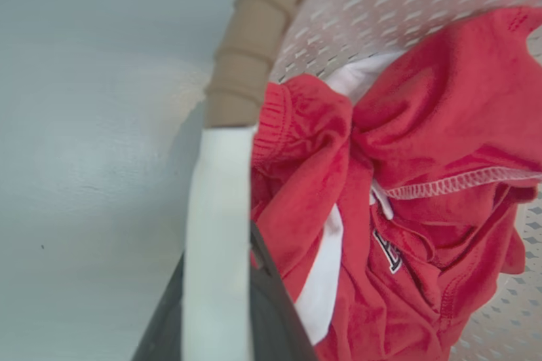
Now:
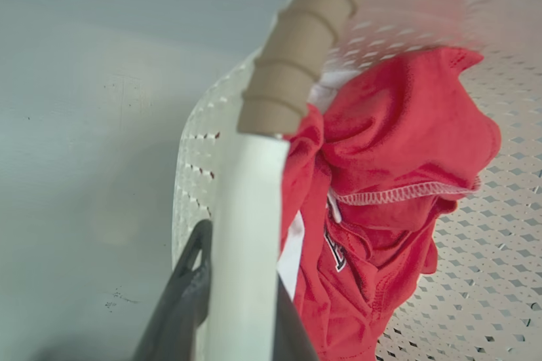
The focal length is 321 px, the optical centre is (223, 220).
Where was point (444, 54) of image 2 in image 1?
moved
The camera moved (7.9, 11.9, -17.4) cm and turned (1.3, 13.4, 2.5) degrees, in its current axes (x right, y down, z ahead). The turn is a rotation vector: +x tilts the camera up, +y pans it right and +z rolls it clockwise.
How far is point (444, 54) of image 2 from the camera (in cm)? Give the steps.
Match in image 1: it moved, so can't triangulate
Depth by eye ≈ 15.4 cm
